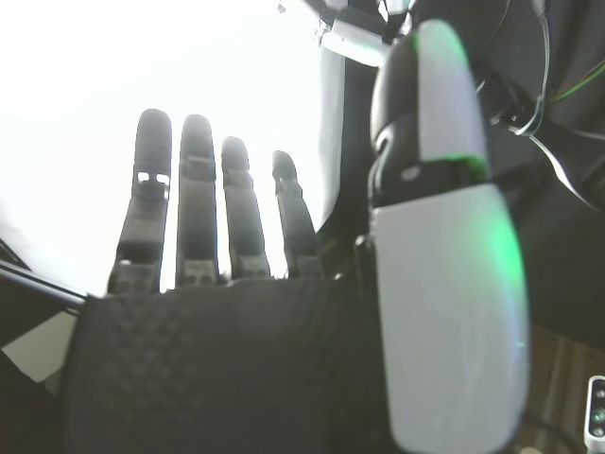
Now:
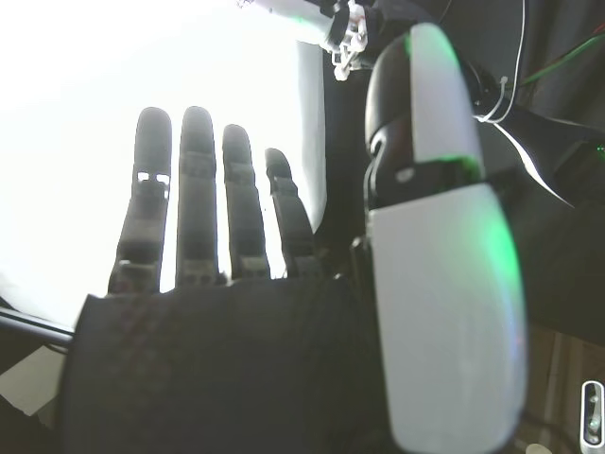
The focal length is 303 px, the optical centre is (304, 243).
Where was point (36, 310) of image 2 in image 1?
[52, 273]
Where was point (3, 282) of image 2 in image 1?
[21, 242]
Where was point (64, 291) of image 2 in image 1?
[80, 256]
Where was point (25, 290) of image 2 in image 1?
[43, 252]
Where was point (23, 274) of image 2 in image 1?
[41, 236]
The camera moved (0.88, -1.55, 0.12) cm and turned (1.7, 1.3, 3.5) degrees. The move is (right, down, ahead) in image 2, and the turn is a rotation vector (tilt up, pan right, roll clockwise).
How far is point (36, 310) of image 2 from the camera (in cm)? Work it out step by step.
In image 1: (52, 273)
Lens distortion: too large to triangulate
Depth ~ 36.1 cm
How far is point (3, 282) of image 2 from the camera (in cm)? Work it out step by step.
In image 1: (21, 242)
Lens distortion: too large to triangulate
Depth ~ 33.0 cm
